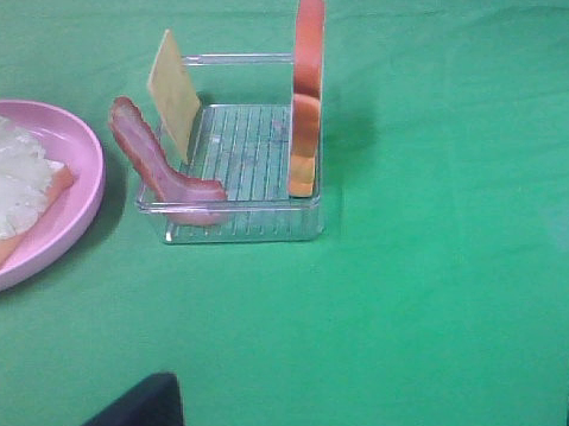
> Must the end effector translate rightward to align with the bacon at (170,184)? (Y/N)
N
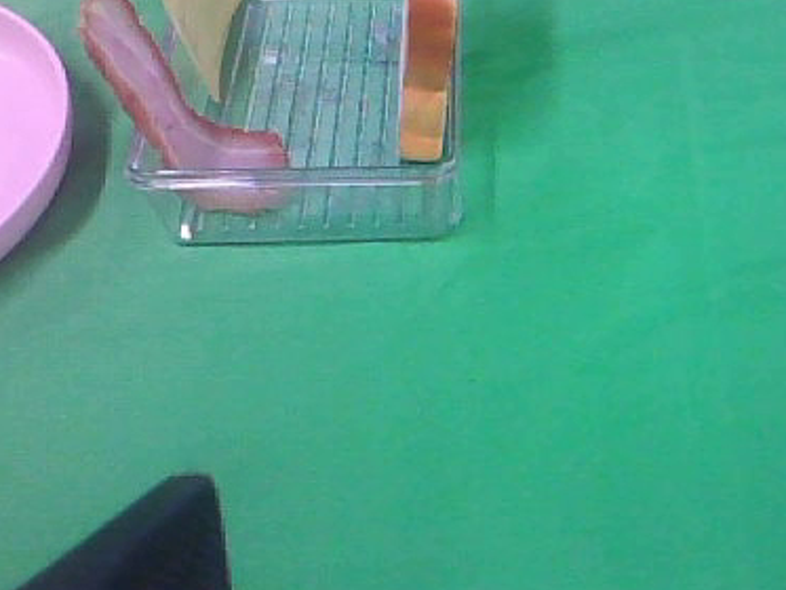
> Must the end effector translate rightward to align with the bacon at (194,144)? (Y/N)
N
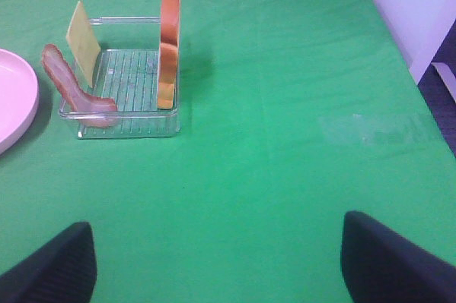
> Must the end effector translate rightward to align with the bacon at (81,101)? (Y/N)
N
